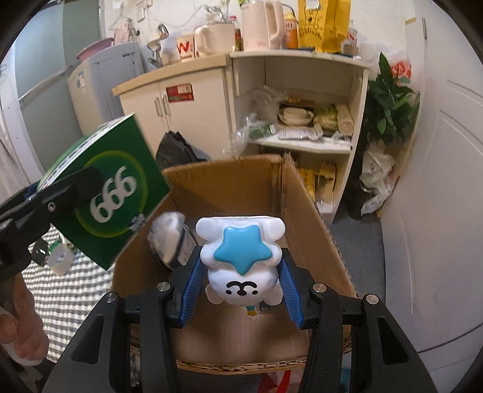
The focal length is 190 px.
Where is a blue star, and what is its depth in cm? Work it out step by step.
Location: (242, 247)
Endpoints: (220, 261), (260, 234)
Span in the image = sqrt((260 - 220)**2 + (261 - 234)**2) = 48 px
Actual span ~ 2.6 cm
Distance from the camera = focal length * actual span / span in the image = 190 * 2.6 / 48 = 10.3 cm
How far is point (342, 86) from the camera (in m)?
0.706
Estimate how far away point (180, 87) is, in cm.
64.0
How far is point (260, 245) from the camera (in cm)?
9.6
